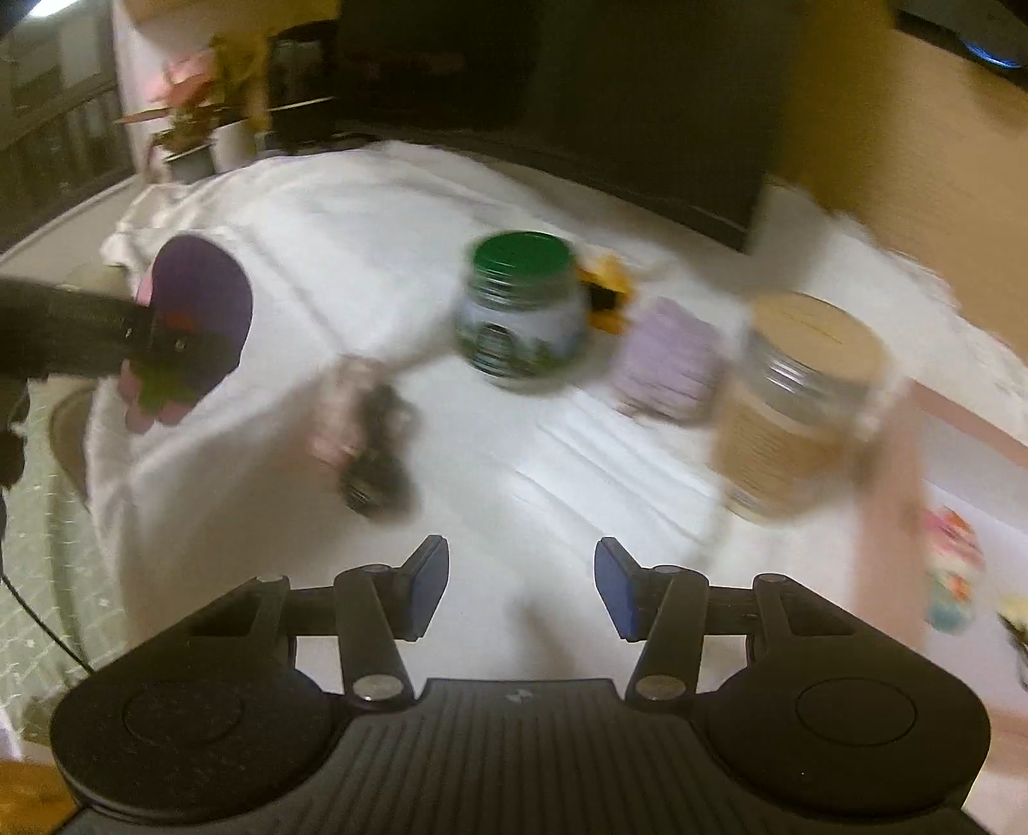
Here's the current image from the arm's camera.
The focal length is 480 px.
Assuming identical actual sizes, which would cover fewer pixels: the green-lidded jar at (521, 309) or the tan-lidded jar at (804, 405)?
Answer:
The green-lidded jar
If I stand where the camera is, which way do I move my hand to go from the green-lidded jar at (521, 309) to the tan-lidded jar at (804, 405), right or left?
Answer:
Right
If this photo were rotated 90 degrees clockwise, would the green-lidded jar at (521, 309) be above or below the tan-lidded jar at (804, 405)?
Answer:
Above
